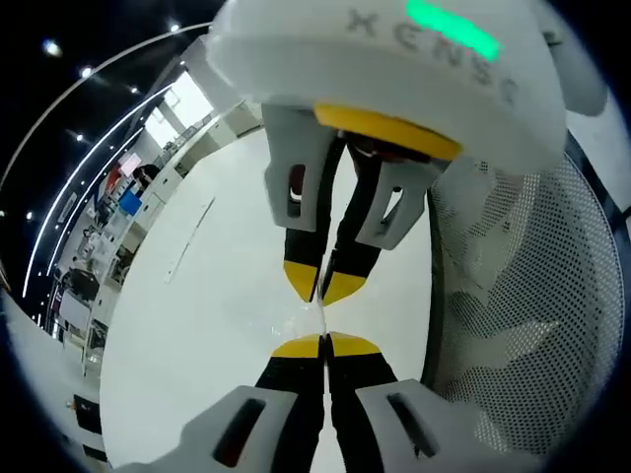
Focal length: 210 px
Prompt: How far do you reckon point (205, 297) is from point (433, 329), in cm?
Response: around 38.9cm

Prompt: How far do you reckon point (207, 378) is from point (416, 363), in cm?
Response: around 31.3cm

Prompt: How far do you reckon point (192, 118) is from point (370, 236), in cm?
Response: around 560.6cm

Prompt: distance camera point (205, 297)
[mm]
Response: around 357mm

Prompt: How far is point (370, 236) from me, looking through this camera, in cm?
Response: around 11.9cm

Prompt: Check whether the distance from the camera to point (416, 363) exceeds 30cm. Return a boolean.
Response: false

